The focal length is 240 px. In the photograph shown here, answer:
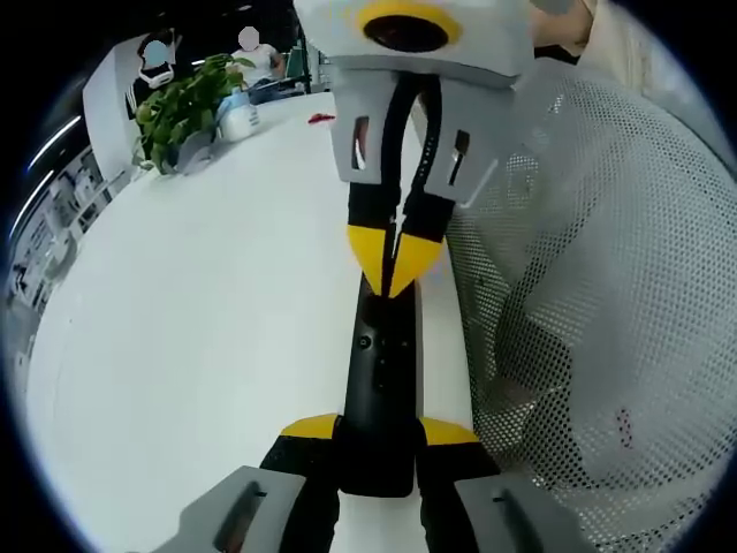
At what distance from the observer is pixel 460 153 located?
0.307 feet

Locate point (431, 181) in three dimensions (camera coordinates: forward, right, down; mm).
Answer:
(103, 23, -52)

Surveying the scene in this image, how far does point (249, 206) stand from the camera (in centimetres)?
25.4

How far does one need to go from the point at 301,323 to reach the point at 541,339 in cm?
17.7

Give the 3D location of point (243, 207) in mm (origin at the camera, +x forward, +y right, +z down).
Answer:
(254, -171, -108)

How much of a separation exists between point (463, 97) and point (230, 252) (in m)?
0.232

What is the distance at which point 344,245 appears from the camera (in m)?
0.209

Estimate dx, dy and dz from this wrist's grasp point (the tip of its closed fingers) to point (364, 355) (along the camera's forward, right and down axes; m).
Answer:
(0.012, -0.007, -0.015)

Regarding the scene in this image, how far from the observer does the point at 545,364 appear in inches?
5.58

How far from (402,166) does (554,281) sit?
25.0 centimetres

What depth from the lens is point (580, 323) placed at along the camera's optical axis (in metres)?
0.124

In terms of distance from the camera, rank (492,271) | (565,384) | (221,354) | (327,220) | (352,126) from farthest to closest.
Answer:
1. (327,220)
2. (492,271)
3. (221,354)
4. (565,384)
5. (352,126)

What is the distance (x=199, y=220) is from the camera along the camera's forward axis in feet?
0.806

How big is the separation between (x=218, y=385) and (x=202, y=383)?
16mm

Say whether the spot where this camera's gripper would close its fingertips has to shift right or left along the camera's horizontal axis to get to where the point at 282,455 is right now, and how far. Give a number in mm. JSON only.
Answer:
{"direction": "left", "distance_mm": 30}

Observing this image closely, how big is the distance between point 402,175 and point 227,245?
8.93 inches

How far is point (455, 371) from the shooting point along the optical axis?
5.57 inches

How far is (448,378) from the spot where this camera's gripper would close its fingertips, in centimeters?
4.6

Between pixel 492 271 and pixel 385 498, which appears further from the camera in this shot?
pixel 492 271

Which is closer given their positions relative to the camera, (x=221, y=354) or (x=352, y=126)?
(x=352, y=126)

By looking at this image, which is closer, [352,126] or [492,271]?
[352,126]

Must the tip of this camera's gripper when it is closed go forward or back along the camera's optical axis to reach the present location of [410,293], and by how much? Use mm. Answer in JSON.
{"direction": "forward", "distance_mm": 36}

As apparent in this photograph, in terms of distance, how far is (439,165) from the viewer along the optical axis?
0.097 meters

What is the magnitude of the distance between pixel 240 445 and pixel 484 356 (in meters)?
0.182

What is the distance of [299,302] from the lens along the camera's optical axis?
6.88 inches

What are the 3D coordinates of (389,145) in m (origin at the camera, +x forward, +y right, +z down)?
(0.101, 0.004, -0.071)

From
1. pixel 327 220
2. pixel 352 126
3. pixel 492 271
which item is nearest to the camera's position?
pixel 352 126
